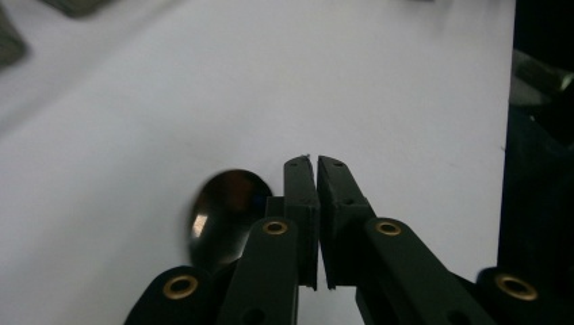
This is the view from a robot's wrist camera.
[request] Compared with point (379, 72), is point (458, 211) closer to the camera?
[reply] Yes.
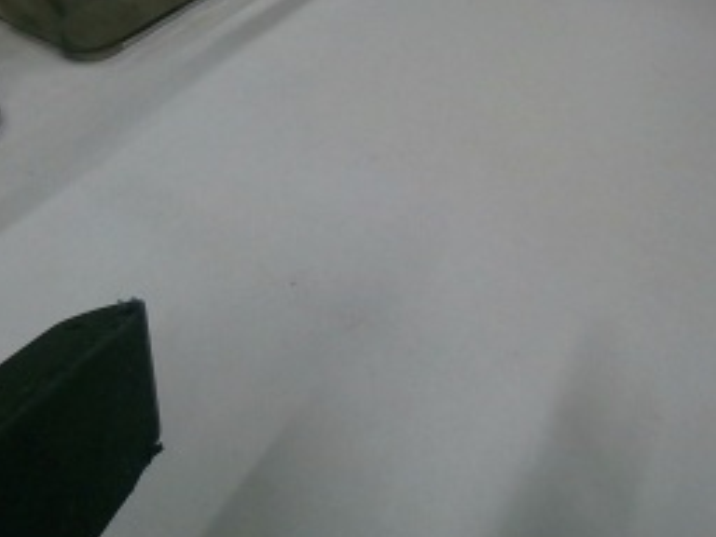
[request] Compared with point (703, 110), is point (434, 160) closer to the camera?
[reply] Yes.
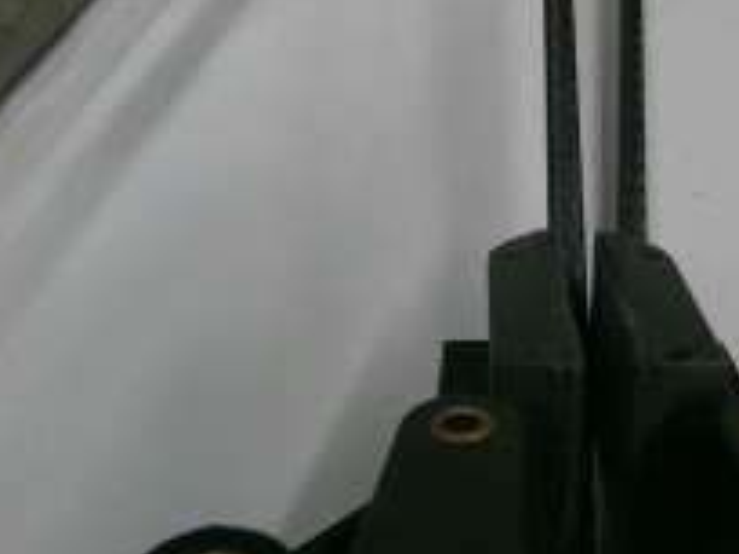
[request] Compared with point (132, 548), is point (124, 262) closer to the camera?
[reply] No.
